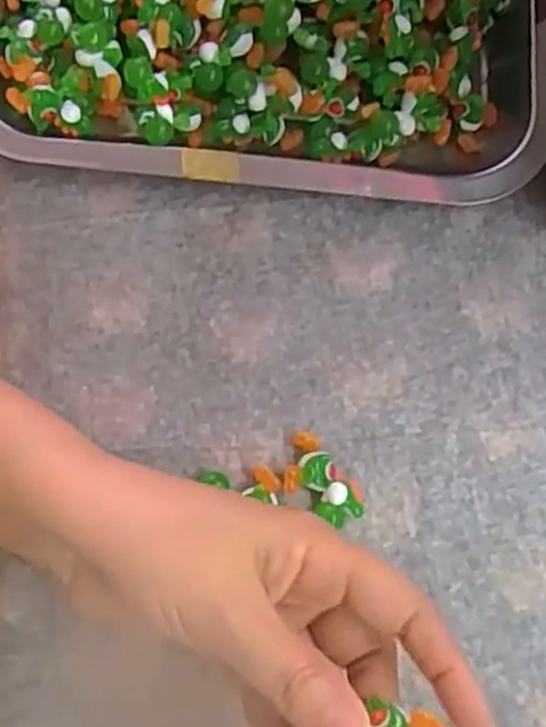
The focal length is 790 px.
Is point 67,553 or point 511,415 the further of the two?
point 511,415

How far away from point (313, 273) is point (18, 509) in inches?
6.38

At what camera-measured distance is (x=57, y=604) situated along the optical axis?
0.32m

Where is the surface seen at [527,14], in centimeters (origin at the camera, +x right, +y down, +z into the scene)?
(11.6, -16.1, 36.7)

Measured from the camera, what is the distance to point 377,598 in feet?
0.82

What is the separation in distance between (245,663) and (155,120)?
22.1cm

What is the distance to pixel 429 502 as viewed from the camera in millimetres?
331

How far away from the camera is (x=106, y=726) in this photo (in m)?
0.31

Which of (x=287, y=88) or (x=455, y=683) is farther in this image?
(x=287, y=88)

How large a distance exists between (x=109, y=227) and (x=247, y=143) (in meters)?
0.07

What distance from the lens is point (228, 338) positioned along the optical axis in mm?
340

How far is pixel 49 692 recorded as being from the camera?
0.31 meters

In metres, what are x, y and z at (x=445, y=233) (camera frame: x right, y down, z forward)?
(0.076, -0.059, 0.358)

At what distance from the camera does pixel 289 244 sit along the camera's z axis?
0.35 m

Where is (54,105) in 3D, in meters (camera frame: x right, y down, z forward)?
(-0.096, -0.114, 0.337)

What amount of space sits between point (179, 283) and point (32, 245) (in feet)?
0.23

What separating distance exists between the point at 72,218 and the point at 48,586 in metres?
0.16

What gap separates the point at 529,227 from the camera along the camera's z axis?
14.21 inches

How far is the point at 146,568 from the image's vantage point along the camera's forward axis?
243 mm

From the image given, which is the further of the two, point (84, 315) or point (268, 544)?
point (84, 315)

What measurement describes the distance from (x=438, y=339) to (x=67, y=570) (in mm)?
182
